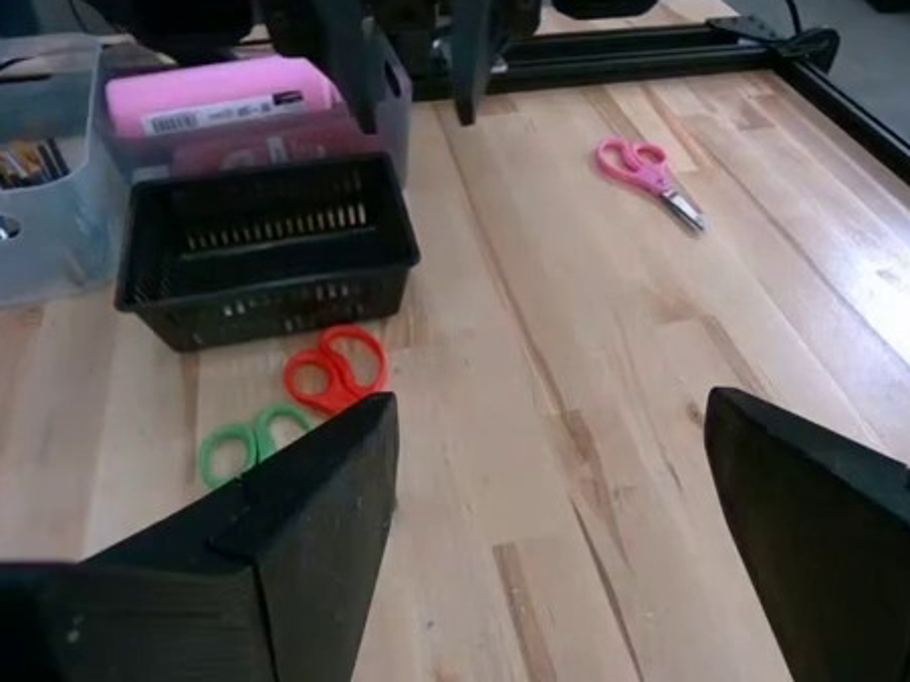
If the camera pans right, does the orange scissors leave the frame later or earlier than whatever is at the centre right now? Format: JSON
=> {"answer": "earlier"}
A vertical line starts at the photo's centre and slides sideways. To cross the orange scissors before reaching a side edge, which way should it slide, left or right? Format: JSON
=> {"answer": "left"}
If an object at the centre and the black basket at column 269, row 249 were listed from right to left, would the black basket at column 269, row 249 be listed after or before the centre object? Format: JSON
=> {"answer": "after"}
For the shortest reach from an image edge to the black basket at column 269, row 249, should the arm enter from the right or left edge? Format: JSON
=> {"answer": "left"}
